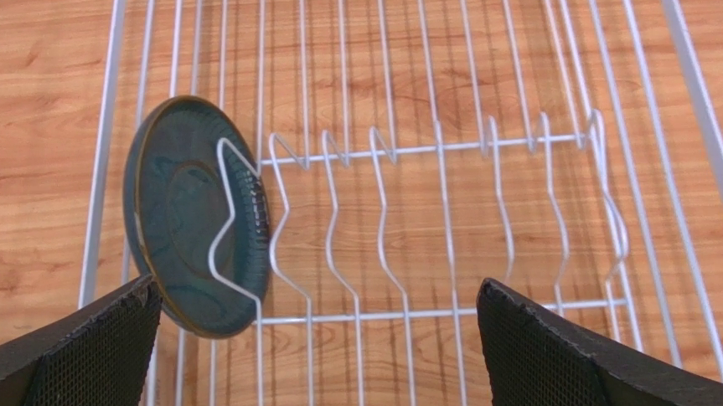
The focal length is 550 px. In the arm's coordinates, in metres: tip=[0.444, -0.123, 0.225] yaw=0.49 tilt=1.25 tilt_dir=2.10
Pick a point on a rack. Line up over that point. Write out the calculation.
Rack: at (477, 192)
Going straight down, the gripper lands at: (352, 374)
Error right in the picture ~ 0.088 m
Error up in the picture ~ 0.121 m
Picture right, in the arm's axes = (cos(yaw), sin(yaw)) = (cos(0.49), sin(0.49)) = (0.882, 0.471)
Picture up, in the arm's axes = (-sin(yaw), cos(yaw)) = (-0.471, 0.882)
Move = error right * picture right + error up * picture up = 0.088 * (0.882, 0.471) + 0.121 * (-0.471, 0.882) = (0.021, 0.148) m
Goal = tip + move = (0.444, -0.123) + (0.021, 0.148) = (0.465, 0.025) m
Distance to move = sqrt(0.021**2 + 0.148**2) = 0.149 m
Lined up before moving (within 0.02 m)? 0.149 >= 0.02, so no
